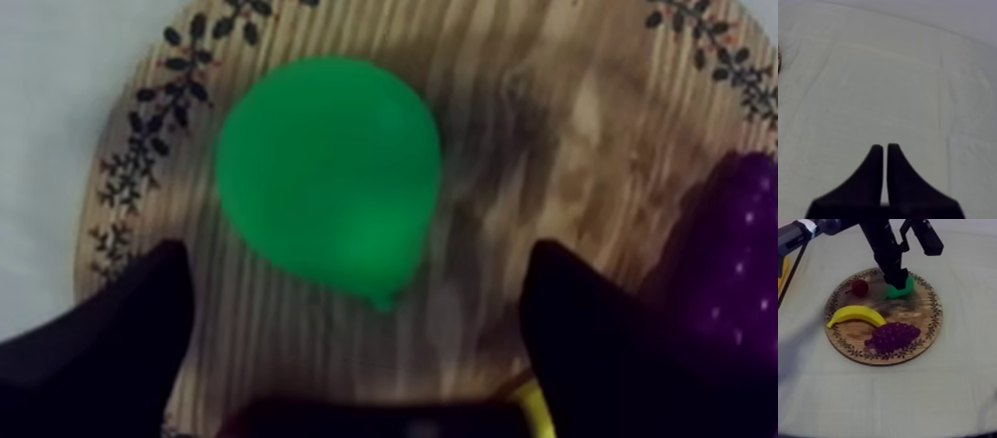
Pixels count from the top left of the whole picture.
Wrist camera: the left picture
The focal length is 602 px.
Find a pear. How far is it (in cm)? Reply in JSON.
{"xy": [329, 187], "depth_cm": 16.5}
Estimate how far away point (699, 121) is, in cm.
20.7
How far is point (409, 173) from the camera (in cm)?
16.8
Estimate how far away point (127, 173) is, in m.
0.219
